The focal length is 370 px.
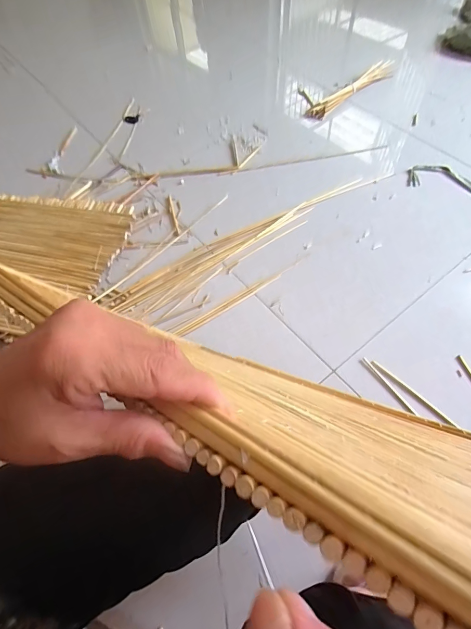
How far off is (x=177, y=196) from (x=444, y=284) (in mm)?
731

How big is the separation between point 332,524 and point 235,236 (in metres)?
0.867

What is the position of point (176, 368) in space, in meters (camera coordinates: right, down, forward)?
(-0.029, 0.027, 0.181)

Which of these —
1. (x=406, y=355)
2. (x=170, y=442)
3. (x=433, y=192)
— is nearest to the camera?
(x=170, y=442)

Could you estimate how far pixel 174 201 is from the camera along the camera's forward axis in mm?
1027

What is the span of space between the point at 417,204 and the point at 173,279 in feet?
2.271

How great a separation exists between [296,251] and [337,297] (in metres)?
0.166

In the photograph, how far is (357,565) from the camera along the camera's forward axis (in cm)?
13.8

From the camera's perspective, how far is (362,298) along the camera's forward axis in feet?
2.772

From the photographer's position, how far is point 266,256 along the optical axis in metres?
0.928

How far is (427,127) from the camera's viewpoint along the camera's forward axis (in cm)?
117.3

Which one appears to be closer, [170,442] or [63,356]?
[63,356]

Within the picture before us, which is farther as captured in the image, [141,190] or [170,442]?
[141,190]

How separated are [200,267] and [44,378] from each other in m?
0.762

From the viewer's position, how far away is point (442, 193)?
101.2 cm

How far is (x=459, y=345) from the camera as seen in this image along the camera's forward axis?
0.779m

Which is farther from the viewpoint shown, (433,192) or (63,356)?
(433,192)

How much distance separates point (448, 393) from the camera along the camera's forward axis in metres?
0.727

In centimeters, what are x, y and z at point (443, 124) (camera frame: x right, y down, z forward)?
(66.2, -60.2, 116.2)

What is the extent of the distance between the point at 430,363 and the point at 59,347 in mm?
779

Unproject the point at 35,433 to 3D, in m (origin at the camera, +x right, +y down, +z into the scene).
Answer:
(-0.093, 0.055, 0.170)

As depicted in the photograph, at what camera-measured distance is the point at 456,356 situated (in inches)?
30.21

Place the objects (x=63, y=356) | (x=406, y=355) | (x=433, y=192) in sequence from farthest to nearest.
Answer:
(x=433, y=192) > (x=406, y=355) > (x=63, y=356)
